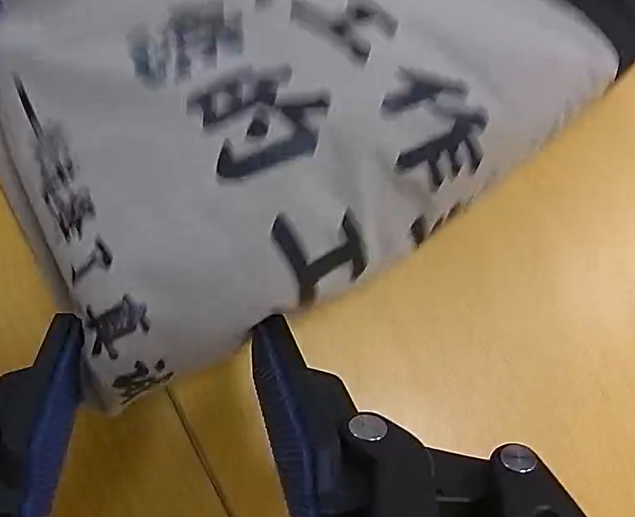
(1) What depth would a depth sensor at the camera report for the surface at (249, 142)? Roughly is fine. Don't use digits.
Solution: thirteen centimetres
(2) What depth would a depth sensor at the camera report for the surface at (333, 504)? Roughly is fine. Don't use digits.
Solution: seven centimetres
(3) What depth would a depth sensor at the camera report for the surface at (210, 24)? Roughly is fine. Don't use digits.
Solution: fourteen centimetres
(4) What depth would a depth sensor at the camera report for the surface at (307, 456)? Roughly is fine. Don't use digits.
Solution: eight centimetres
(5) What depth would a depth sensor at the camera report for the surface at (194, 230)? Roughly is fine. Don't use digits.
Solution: twelve centimetres
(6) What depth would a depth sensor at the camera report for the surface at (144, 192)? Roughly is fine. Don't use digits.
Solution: twelve centimetres
